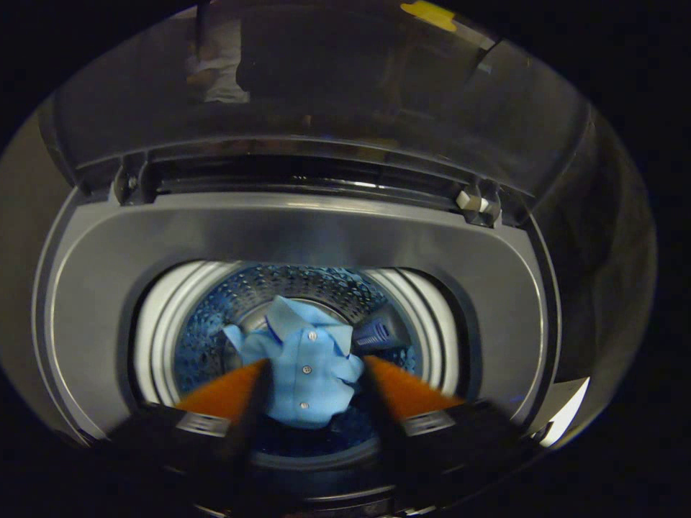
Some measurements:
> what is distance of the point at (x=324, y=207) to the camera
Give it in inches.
It's roughly 4.8 in from the lens.
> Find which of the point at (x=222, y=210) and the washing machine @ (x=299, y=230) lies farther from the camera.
The washing machine @ (x=299, y=230) is further.
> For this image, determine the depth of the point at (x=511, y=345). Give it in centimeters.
Its depth is about 13.3 cm.
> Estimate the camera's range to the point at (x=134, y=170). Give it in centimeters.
Approximately 8.9 cm.
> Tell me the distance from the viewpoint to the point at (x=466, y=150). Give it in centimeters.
It's roughly 11.2 cm from the lens.
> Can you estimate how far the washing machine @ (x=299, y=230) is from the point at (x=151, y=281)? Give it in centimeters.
About 14.0 cm apart.
